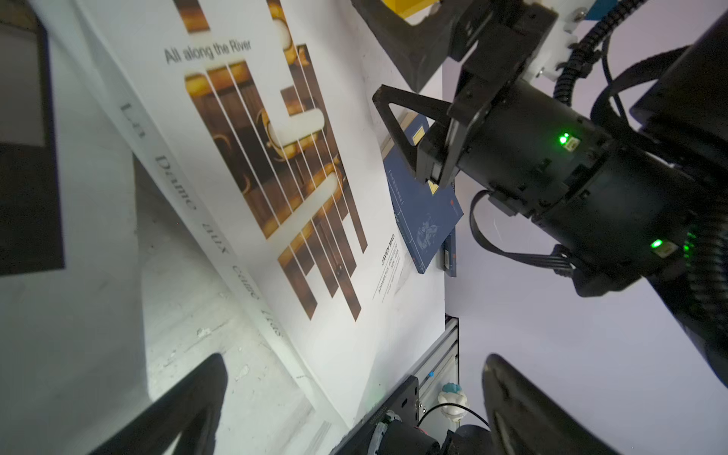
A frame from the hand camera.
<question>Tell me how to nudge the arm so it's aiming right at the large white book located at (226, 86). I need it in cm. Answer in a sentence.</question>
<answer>5.8 cm to the left and 8.8 cm up should do it.</answer>
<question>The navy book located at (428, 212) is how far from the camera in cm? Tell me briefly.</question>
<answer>Close to 38.8 cm.</answer>
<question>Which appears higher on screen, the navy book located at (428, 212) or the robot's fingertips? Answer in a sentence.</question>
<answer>The navy book located at (428, 212) is higher in the frame.</answer>
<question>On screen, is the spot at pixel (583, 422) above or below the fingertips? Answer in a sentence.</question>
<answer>In the photo, the spot at pixel (583, 422) is below the fingertips.</answer>
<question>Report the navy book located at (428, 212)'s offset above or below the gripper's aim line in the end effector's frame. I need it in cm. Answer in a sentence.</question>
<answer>The up/down move of the end effector in its own frame that lines it up with the navy book located at (428, 212) is 7.2 cm down.</answer>
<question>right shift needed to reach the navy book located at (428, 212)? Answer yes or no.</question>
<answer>yes</answer>
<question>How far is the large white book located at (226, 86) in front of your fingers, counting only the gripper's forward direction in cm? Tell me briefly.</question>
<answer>Around 6.3 cm forward.</answer>
